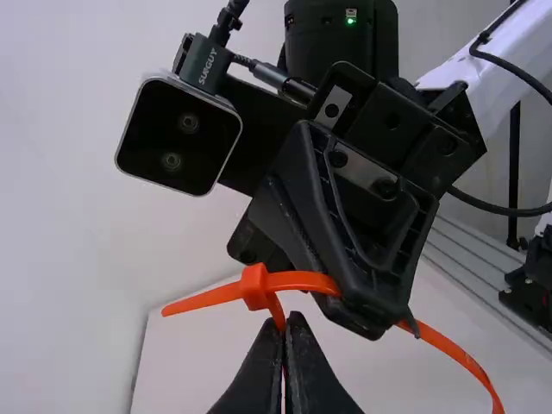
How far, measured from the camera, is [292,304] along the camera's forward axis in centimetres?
76.6

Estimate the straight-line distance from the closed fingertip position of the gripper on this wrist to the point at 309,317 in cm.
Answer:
64.6

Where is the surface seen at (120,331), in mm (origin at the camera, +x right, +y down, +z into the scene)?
(-373, 278, 764)

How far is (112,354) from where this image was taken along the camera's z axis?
2.281ft

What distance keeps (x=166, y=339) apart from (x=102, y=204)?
356mm

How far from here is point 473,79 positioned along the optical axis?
244 millimetres

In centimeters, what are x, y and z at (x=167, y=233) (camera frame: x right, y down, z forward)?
(-30.0, 6.0, 87.2)

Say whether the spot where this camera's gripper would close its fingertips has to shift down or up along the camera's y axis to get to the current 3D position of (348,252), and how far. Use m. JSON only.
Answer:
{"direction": "up", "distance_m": 0.024}

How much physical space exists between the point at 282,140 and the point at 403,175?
0.185 ft

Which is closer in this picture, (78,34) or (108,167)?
(78,34)

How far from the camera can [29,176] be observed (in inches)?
27.10

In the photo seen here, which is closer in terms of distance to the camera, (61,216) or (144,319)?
(61,216)

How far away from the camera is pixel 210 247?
918 millimetres

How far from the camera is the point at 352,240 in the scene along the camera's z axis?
8.8 centimetres

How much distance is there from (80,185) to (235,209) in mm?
366

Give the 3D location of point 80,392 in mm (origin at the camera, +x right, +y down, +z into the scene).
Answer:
(-343, 309, 564)

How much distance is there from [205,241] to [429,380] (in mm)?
613

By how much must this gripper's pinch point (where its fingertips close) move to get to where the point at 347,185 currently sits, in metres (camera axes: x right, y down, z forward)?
(0.024, -0.044, 0.035)

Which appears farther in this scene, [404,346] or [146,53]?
[146,53]

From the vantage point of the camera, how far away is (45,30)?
656mm

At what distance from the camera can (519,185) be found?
93.3cm

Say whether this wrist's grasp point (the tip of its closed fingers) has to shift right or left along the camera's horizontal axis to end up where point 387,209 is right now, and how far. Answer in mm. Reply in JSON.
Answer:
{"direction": "right", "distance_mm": 40}

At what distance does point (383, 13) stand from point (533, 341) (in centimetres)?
53.0

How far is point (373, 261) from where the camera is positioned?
3.35 inches

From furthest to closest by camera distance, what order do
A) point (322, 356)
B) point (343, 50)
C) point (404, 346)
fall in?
point (404, 346), point (343, 50), point (322, 356)

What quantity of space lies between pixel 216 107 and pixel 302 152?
42mm

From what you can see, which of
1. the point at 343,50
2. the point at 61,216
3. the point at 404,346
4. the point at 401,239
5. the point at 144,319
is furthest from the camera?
the point at 144,319
